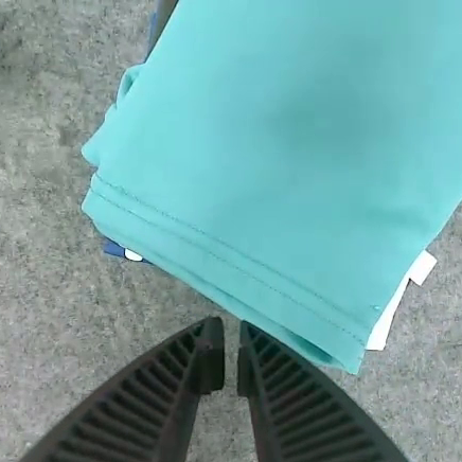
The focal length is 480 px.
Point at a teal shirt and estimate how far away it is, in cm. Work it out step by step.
Pixel: (309, 159)
Endpoints: (162, 33), (446, 221)
Size in pixels = sqrt((446 - 162)^2 + (221 - 33)^2) = 341 px
Physical size ≈ 14.0 cm
Depth = focal length * physical size / size in pixels = 480 * 14.0 / 341 = 19.7 cm
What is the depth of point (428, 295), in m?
0.288
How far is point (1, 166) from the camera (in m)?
0.258
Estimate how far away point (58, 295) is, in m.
0.268
